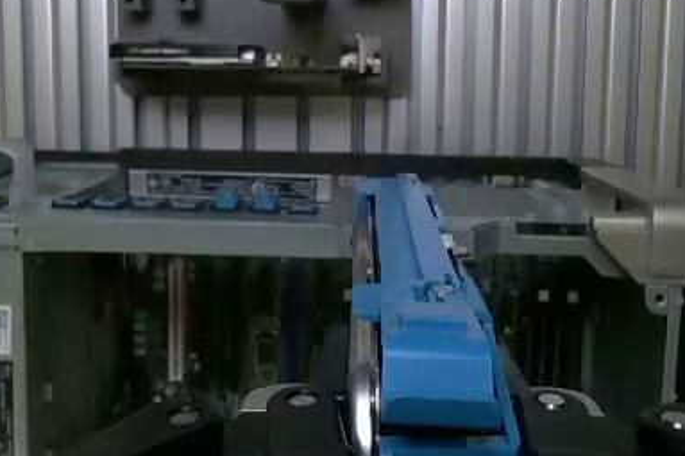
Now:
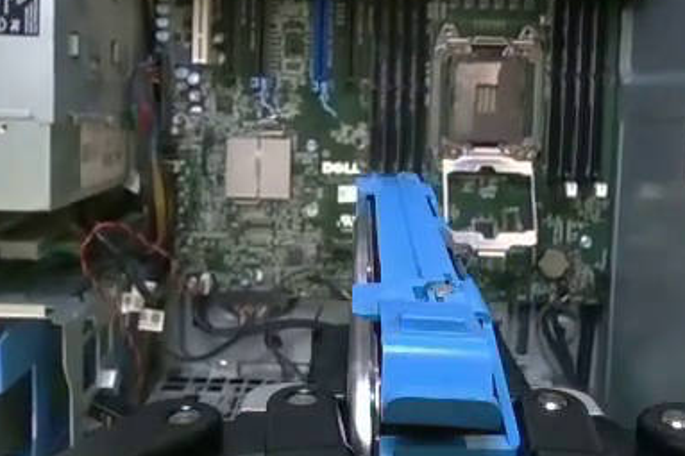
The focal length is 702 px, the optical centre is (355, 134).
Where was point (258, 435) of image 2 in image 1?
on the gripper
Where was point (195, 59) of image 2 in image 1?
[171, 380]
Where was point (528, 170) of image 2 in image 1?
out of view
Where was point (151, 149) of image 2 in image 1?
out of view
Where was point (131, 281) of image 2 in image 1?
out of view
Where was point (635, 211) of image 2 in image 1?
out of view
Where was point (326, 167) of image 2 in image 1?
out of view
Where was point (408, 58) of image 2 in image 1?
hidden
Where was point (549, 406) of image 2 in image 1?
on the gripper
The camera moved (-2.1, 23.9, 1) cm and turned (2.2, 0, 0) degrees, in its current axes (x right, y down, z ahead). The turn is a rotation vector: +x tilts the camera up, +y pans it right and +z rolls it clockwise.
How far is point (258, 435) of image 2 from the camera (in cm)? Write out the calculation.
In image 1: it moves with the camera, so can't triangulate
Depth ~ 10.2 cm
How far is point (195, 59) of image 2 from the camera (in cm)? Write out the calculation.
In image 1: (171, 380)
Lens distortion: small
Without the rotation = (171, 380) rotated by (-2.2, 0, 0) degrees = (168, 411)
Shift in y = 411 - 59 = 352 px
Pixels from centre = 411 - 134 = 277 px
Depth = (focal length * move down - pixels from centre * move ahead) / shift = (702 * 23.9 - 277 * 1) / 352 = (16777.8 - 277) / 352 = 16500.8 / 352 = 46.9 cm
